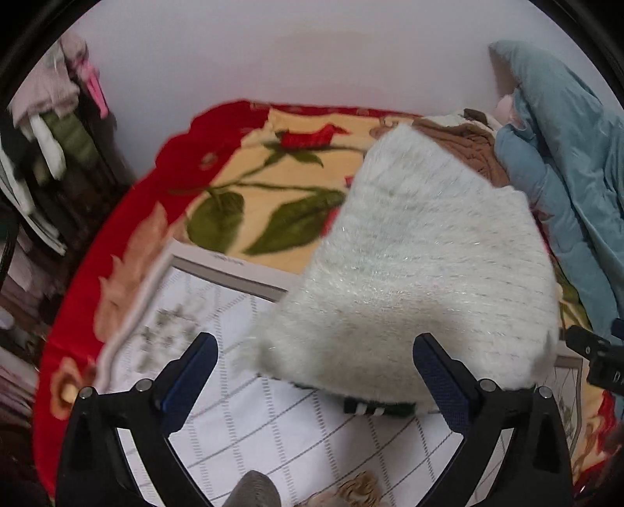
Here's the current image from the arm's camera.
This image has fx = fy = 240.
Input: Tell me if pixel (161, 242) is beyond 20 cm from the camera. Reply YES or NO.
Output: YES
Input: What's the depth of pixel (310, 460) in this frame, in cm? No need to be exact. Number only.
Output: 21
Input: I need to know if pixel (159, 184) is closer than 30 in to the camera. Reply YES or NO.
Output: YES
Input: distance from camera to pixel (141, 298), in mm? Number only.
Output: 347
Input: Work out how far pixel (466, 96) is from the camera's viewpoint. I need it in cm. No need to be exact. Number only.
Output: 52
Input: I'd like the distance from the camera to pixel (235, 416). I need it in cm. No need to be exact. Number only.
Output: 24
